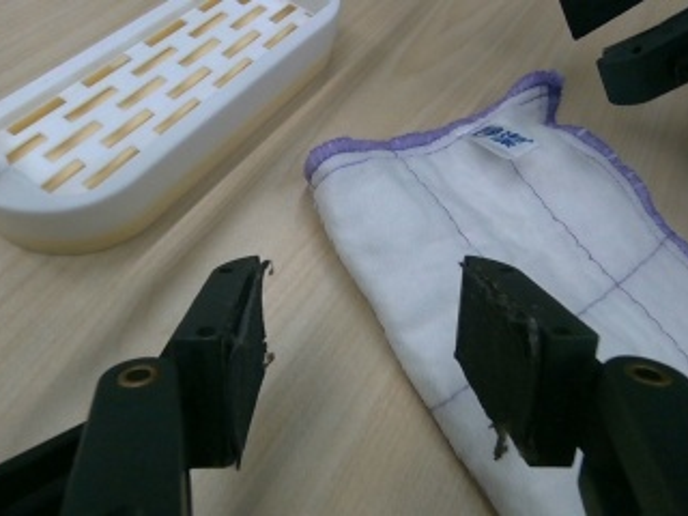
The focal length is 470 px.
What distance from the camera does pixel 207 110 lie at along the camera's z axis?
0.504 feet

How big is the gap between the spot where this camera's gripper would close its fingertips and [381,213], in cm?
5.2

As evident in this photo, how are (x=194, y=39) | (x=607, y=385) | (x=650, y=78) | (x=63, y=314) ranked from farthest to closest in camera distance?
(x=194, y=39) > (x=650, y=78) > (x=63, y=314) > (x=607, y=385)

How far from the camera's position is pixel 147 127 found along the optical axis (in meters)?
0.16

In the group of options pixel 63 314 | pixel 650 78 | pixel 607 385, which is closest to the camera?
pixel 607 385

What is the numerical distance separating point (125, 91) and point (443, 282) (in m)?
0.13

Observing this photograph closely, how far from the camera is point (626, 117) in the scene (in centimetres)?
22.9

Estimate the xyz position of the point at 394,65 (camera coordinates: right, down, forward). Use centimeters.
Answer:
(2.3, -9.0, 21.9)

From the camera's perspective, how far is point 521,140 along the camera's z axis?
0.585ft

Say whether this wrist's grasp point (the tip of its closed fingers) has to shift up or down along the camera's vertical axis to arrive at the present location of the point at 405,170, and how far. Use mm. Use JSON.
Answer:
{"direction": "up", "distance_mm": 40}

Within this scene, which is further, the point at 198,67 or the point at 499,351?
the point at 198,67

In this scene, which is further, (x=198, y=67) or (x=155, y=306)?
(x=198, y=67)

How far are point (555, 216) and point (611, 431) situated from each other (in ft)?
0.46

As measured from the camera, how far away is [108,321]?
139mm

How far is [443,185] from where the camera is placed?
0.18 m

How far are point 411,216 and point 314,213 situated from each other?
0.04 m

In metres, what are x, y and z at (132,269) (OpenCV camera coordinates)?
(-0.068, 0.004, 0.148)

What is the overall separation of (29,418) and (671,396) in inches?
5.65

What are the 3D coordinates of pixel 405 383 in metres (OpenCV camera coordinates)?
(0.019, 0.039, 0.146)

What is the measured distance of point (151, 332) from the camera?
13.9 centimetres

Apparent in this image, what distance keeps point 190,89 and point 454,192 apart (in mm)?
108

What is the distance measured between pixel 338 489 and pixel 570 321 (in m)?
0.09

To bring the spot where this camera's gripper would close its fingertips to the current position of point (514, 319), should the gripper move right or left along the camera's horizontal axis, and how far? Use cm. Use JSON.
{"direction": "right", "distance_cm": 2.3}

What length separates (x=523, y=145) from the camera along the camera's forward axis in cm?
17.7

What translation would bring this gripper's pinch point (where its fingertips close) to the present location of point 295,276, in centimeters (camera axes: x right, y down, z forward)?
(-2.1, -0.1, 4.3)

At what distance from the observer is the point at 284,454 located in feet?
0.42

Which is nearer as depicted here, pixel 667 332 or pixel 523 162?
pixel 667 332
